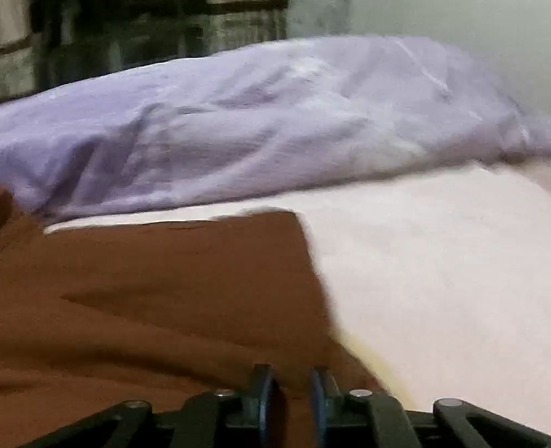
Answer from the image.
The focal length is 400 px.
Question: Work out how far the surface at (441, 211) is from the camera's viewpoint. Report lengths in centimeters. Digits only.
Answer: 30.3

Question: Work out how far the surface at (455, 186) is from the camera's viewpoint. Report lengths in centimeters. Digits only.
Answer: 34.7

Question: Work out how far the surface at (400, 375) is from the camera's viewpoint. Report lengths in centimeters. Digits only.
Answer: 16.8

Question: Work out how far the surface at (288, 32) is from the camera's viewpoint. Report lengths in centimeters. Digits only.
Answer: 219.7

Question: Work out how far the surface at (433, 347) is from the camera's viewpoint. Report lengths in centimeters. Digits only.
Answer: 18.2

